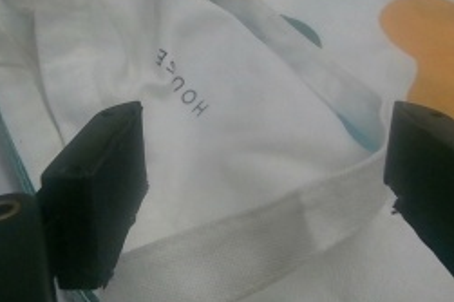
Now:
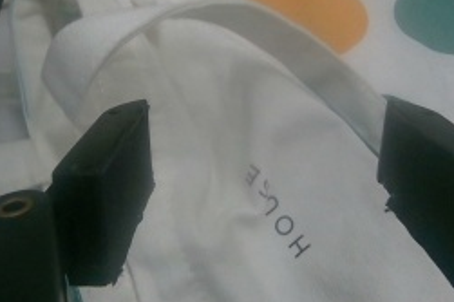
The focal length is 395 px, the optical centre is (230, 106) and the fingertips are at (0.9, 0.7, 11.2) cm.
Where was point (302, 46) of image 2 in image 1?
out of view
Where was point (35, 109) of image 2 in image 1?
out of view
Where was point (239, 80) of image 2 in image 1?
out of view
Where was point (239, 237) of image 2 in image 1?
[150, 102]
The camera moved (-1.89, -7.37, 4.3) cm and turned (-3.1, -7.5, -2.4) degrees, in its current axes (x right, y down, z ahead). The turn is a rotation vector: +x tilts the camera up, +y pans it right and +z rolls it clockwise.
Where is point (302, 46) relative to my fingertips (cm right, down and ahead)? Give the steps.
In image 1: out of view, so can't triangulate
Depth ≈ 19.6 cm
Right of the camera = (x − centre x) × depth ÷ focal length = (302 − 230) × 19.6 ÷ 395 = 3.6 cm
Down from the camera = (y − centre y) × depth ÷ focal length = (46 − 106) × 19.6 ÷ 395 = -3.0 cm
From the fingertips = (right, down, depth) − fingertips = (3.6, -3.0, 19.6) − (0.9, 0.7, 11.2) = (2.7, -3.7, 8.4) cm
Between the fingers? no
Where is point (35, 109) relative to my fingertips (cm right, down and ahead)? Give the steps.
In image 1: out of view, so can't triangulate
Depth ≈ 19.2 cm
Right of the camera = (x − centre x) × depth ÷ focal length = (35 − 230) × 19.2 ÷ 395 = -9.5 cm
Down from the camera = (y − centre y) × depth ÷ focal length = (109 − 106) × 19.2 ÷ 395 = 0.1 cm
From the fingertips = (right, down, depth) − fingertips = (-9.5, 0.1, 19.2) − (0.9, 0.7, 11.2) = (-10.4, -0.6, 8.0) cm
Between the fingers? no
